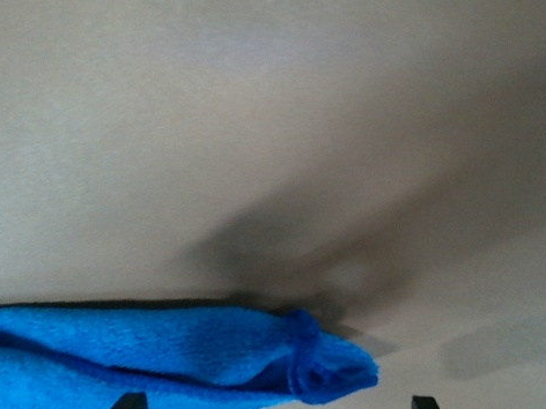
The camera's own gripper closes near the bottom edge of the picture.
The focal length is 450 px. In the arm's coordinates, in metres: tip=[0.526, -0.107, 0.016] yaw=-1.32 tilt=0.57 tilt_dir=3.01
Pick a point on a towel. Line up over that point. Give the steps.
Towel: pixel (30, 373)
Spot straight below the gripper: (285, 397)
Gap right in the image ≈ -0.107 m
Gap up in the image ≈ -0.007 m (as if seen from straight overhead; perspective puts the point's pixel above the landing spot)
Image right, in the arm's axes = (cos(yaw), sin(yaw)) = (cos(-1.32), sin(-1.32)) = (0.248, -0.969)
Image up, in the arm's axes = (-sin(yaw), cos(yaw)) = (0.969, 0.248)
Move = gap right * image right + gap up * image up = -0.107 * (0.248, -0.969) + (-0.007) * (0.969, 0.248) = (-0.033, 0.102) m
Goal = tip + move = (0.526, -0.107) + (-0.033, 0.102) = (0.493, -0.005) m
Length of the move = sqrt((-0.033)^2 + 0.102^2) = 0.107 m
Lined up before the move (within 0.02 m)? 0.107 >= 0.02, so no
